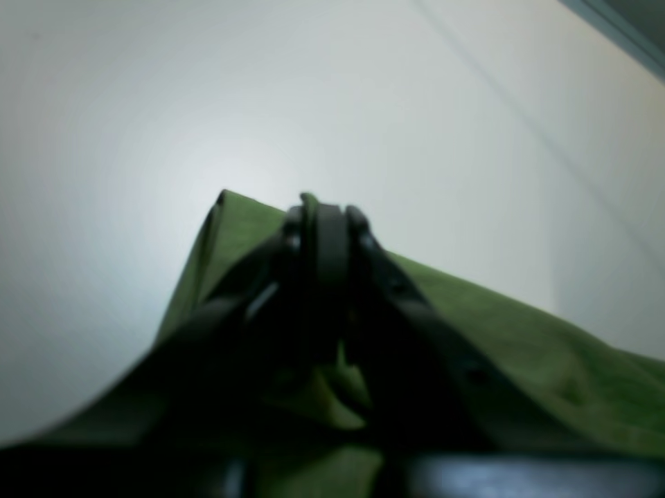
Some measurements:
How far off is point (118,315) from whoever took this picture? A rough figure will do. About 14 centimeters.
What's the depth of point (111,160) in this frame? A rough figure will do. 17 centimeters from the camera.
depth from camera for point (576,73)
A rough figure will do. Roughly 47 centimeters from the viewpoint.
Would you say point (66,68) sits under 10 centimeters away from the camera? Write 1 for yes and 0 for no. 0
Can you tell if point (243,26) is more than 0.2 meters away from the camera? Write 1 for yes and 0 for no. 1
